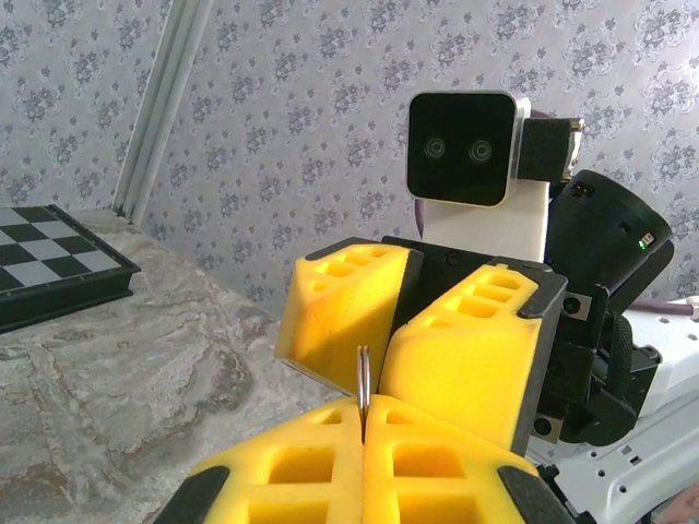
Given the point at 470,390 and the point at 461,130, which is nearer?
the point at 470,390

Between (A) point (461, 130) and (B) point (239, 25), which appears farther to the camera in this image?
(B) point (239, 25)

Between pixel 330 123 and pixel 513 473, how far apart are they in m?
0.69

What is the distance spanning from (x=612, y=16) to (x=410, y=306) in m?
0.62

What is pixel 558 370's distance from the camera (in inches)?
5.91

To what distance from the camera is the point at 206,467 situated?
0.210ft

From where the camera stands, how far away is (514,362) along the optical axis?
0.10 metres

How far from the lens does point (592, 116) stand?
0.60m

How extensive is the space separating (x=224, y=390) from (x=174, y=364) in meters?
0.07

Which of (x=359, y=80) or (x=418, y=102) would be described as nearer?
(x=418, y=102)

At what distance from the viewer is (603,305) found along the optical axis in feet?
0.50

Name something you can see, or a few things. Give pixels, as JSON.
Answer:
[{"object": "keyring", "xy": [363, 396]}]

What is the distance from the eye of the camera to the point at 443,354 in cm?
9.5

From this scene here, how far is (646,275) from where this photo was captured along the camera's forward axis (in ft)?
0.77

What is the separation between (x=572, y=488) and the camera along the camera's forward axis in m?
0.37

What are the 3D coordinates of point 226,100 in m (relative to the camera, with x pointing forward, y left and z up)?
(0.741, 0.223, 0.281)

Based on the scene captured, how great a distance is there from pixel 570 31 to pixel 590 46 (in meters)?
0.03

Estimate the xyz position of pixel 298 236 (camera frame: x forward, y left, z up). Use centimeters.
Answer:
(75.8, 9.9, 4.6)
